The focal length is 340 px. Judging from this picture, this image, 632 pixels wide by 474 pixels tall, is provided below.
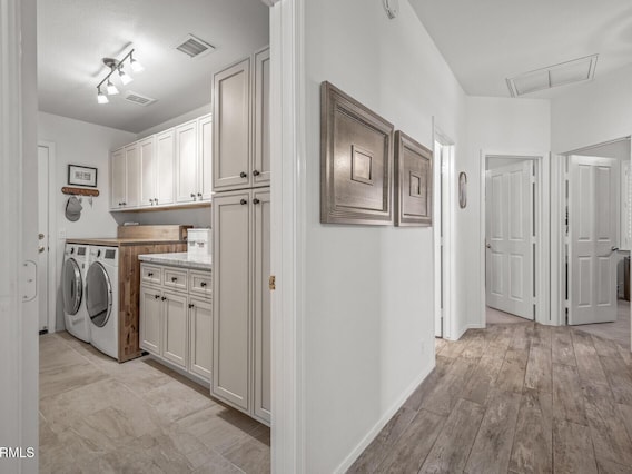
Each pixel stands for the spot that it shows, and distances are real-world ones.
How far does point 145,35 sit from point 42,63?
1.14 meters

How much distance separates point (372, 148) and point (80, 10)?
6.72ft

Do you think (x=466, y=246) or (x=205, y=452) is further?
(x=466, y=246)

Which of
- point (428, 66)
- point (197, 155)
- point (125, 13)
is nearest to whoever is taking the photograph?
point (125, 13)

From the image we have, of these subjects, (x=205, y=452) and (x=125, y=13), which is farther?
(x=125, y=13)

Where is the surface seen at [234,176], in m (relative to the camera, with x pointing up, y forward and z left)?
(0.36, 2.01, 0.49)

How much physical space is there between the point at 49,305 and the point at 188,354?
2465mm

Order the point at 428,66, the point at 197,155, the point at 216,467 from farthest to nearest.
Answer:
the point at 197,155 → the point at 428,66 → the point at 216,467

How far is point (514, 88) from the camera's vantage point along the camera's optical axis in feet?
12.4

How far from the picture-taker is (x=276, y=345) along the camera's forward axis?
4.45 feet

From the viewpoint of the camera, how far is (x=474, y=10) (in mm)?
2431

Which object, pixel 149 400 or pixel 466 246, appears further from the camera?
pixel 466 246

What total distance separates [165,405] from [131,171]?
295 centimetres

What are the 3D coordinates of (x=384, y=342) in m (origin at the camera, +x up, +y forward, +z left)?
(-0.62, 1.98, -0.40)

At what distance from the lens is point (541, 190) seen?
13.4 ft

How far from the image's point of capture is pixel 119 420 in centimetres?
205

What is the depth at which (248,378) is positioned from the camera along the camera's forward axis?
6.37ft

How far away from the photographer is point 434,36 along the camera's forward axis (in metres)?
2.77

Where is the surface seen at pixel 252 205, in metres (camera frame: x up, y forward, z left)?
(0.18, 1.90, 0.36)

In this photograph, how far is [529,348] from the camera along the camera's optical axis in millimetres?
3252

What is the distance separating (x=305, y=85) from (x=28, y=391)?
124cm

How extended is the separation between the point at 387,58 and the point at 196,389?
259cm

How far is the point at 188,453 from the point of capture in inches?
69.5
